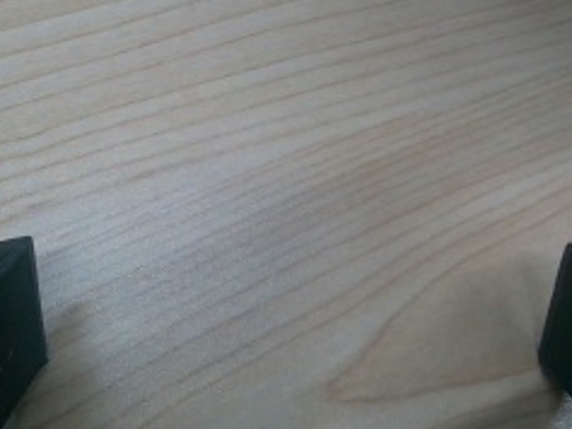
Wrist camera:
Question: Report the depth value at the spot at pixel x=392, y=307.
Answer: The spot at pixel x=392, y=307 sits about 10.6 centimetres away.

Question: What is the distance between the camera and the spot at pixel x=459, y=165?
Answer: Somewhere near 12.3 centimetres.

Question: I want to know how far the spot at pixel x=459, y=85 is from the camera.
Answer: 13.4 centimetres.

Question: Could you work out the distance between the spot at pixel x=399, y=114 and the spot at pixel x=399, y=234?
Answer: Approximately 3.2 centimetres.

